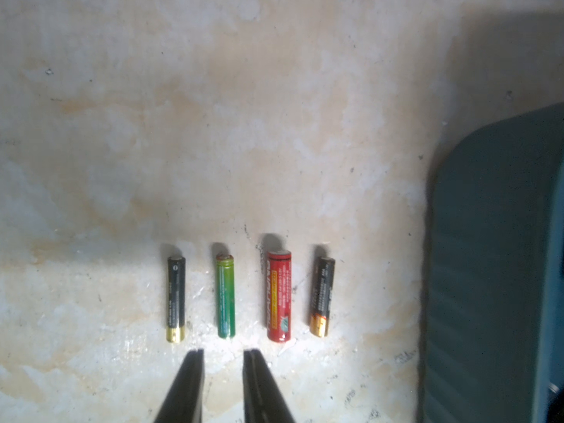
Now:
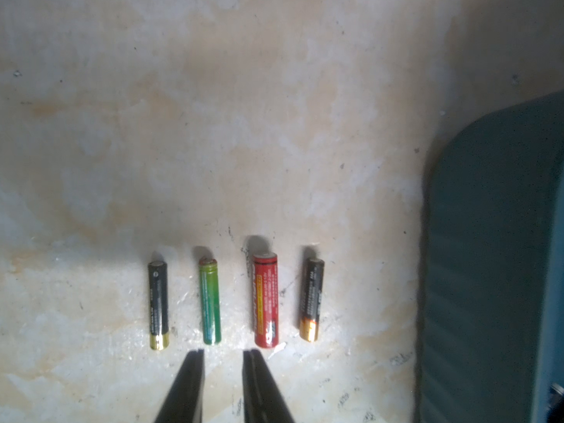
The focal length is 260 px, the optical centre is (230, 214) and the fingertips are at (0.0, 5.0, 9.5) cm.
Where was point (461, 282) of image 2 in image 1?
[465, 280]
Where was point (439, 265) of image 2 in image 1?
[442, 266]
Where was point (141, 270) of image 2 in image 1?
[160, 264]
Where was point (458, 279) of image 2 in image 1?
[461, 278]
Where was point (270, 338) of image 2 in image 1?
[284, 332]
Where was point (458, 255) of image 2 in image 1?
[461, 255]
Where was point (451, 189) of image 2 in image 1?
[454, 193]
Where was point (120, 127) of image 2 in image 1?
[145, 125]
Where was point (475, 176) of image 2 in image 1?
[477, 180]
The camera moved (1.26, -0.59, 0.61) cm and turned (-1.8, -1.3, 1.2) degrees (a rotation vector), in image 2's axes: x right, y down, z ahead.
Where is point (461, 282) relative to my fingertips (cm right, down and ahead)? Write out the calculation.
Same point in image 1: (465, 280)
Lens distortion: small
Without the rotation = (465, 280) rotated by (1.8, 1.3, -1.2) degrees = (475, 268)
Disparity in x = 475 − 461 = 14 px
Pixels from centre = 475 − 230 = 245 px
Depth = (focal length × move right − pixels from centre × move ahead) ÷ disparity = (260 × 1.26 − 245 × 0.61) ÷ 14 = (327.6 − 149.45) ÷ 14 = 178.15 ÷ 14 = 12.7 cm
Right of the camera ≈ 11.3 cm
Down from the camera ≈ 3.1 cm
From the fingertips = (right, down, depth) − fingertips = (11.3, 3.1, 12.7) − (0.0, 5.0, 9.5) = (11.3, -1.9, 3.2) cm
If I closed now, would that point be between the fingertips? no
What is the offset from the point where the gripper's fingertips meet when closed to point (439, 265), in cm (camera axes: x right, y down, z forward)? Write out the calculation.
Same point in image 1: (442, 266)
Lens distortion: small, but non-square pixels can throw off triangulation
Depth ≈ 13.6 cm
Right of the camera ≈ 11.0 cm
Down from the camera ≈ 2.5 cm
From the fingertips = (right, down, depth) − fingertips = (11.0, 2.5, 13.6) − (0.0, 5.0, 9.5) = (11.0, -2.5, 4.1) cm
If I closed now, would that point be between the fingertips? no
